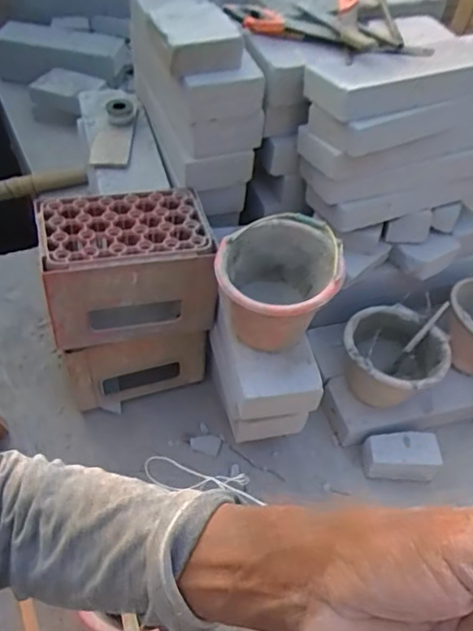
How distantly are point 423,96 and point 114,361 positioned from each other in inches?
42.51

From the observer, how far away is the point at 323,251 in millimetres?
1402

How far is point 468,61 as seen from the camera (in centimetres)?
155.4

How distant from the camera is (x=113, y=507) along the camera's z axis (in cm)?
30.0

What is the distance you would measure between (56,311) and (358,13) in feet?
4.093

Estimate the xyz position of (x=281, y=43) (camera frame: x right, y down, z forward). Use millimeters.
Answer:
(121, -737, 1613)

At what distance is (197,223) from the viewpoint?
1.511 meters

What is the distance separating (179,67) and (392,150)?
59.7cm

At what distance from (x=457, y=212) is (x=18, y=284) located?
4.991 feet

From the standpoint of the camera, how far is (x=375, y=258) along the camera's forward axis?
5.875 feet

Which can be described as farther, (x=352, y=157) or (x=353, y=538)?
(x=352, y=157)

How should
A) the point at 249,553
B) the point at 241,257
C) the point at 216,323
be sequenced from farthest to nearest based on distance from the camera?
1. the point at 216,323
2. the point at 241,257
3. the point at 249,553

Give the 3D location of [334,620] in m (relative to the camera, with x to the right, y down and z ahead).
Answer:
(0.040, 0.124, 0.215)

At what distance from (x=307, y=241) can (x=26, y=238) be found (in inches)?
52.27

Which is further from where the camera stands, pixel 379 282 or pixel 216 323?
pixel 379 282

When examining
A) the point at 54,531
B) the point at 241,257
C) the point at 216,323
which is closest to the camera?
the point at 54,531

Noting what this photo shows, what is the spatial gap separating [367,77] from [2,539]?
143.0cm

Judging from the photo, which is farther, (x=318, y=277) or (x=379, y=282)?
(x=379, y=282)

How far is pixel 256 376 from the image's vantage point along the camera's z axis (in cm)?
136.5

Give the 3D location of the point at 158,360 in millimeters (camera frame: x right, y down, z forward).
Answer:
(-233, 138, 1649)

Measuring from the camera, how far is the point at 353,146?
1.480 meters

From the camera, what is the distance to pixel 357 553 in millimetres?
214

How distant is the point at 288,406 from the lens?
4.526 feet
